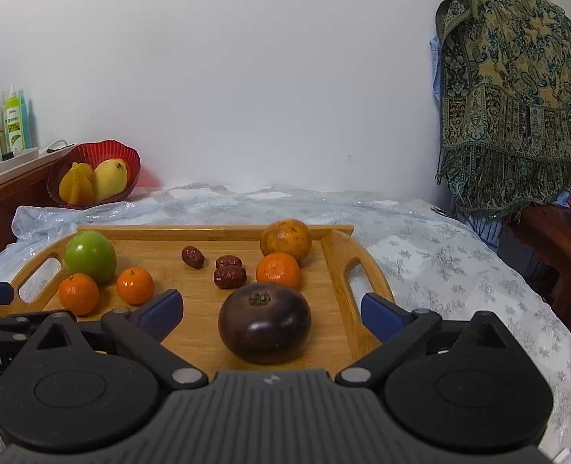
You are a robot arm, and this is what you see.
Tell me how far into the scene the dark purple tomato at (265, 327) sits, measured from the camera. ~17.4 cm.
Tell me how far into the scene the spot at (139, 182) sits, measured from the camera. ~66.0 cm.
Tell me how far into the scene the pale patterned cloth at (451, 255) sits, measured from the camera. ~34.9 cm.
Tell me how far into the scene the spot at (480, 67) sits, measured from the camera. ~44.0 cm.
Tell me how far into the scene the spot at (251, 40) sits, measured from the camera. ~52.3 cm.
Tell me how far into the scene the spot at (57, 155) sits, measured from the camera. ~50.8 cm.
